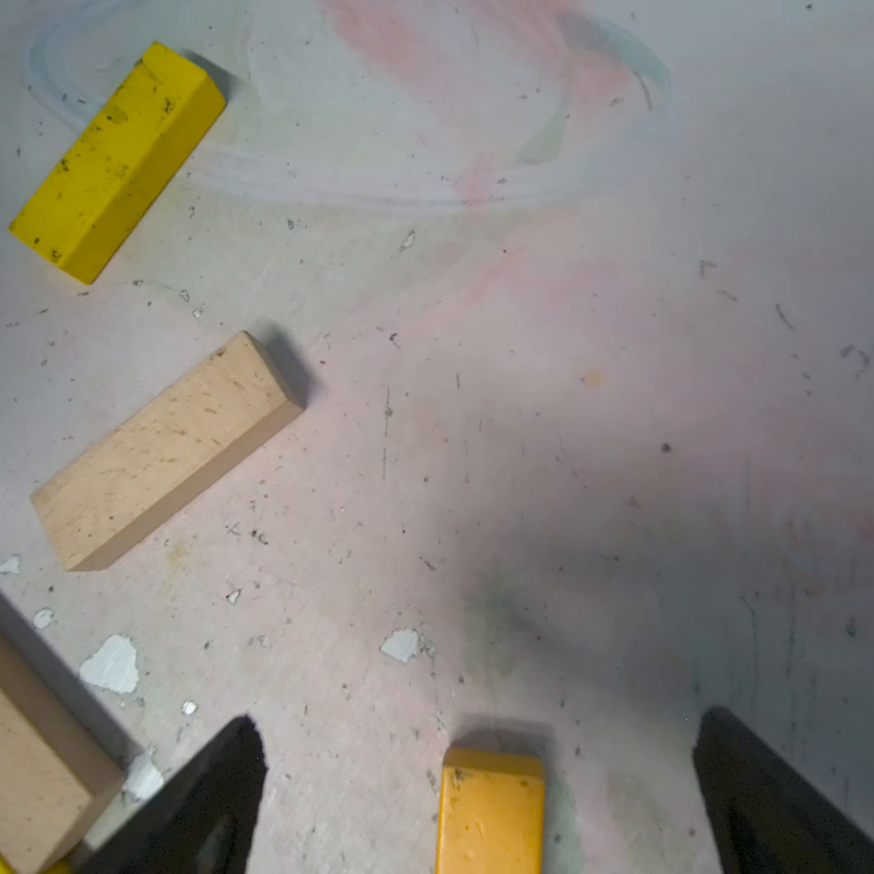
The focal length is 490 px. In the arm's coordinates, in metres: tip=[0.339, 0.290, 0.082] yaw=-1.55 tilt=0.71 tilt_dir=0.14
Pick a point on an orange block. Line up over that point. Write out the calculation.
Orange block: pixel (491, 813)
Where the gripper would land: (487, 669)
Error right in the image ~ 0.002 m
Error up in the image ~ -0.033 m
Image right, in the arm's axes = (cos(yaw), sin(yaw)) = (cos(-1.55), sin(-1.55)) = (0.021, -1.000)
Image up, in the arm's axes = (-sin(yaw), cos(yaw)) = (1.000, 0.021)
Move = error right * image right + error up * image up = 0.002 * (0.021, -1.000) + (-0.033) * (1.000, 0.021) = (-0.033, -0.003) m
New position = tip + move = (0.339, 0.290) + (-0.033, -0.003) = (0.306, 0.287) m
Distance to move = sqrt((-0.033)**2 + (-0.003)**2) = 0.033 m
Lined up already (within 0.02 m)? 0.033 >= 0.02, so no
